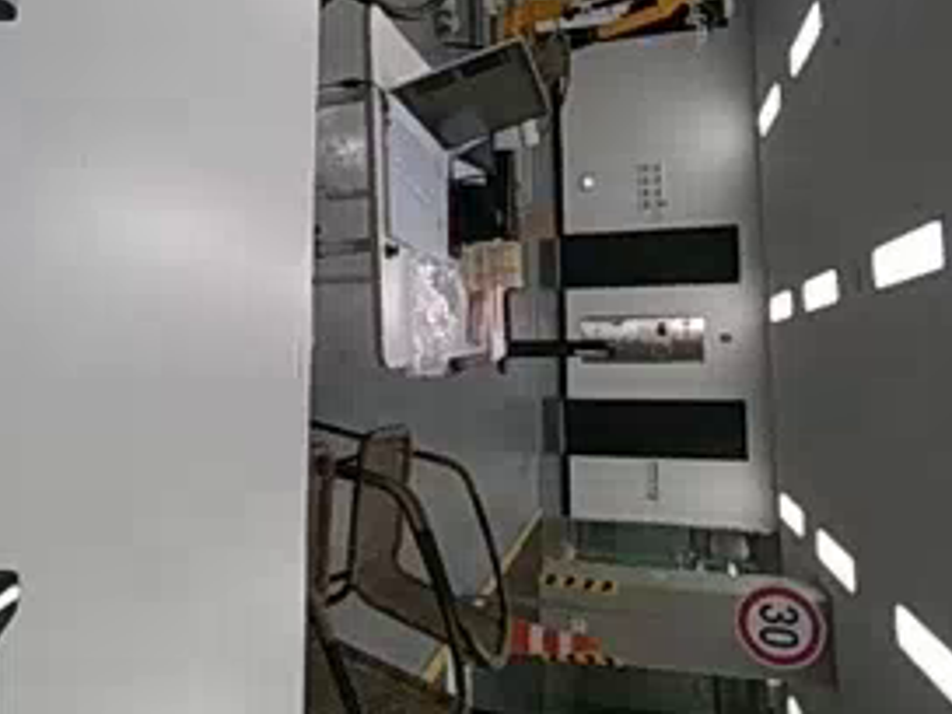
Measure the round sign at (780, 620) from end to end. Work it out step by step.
Actual size ≈ 42.3 cm
Endpoints: (780, 586), (780, 666)
Size in pixels = 666 - 586 = 80 px
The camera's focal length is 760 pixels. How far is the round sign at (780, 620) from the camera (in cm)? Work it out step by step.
Depth = focal length · actual size / size in pixels = 760 · 42.3 / 80 = 401.8 cm
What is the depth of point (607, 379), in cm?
888.1
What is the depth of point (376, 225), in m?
1.192
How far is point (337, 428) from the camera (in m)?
2.327
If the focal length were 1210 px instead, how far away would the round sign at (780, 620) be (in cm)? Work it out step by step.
Depth = focal length · actual size / size in pixels = 1210 · 42.3 / 80 = 639.8 cm
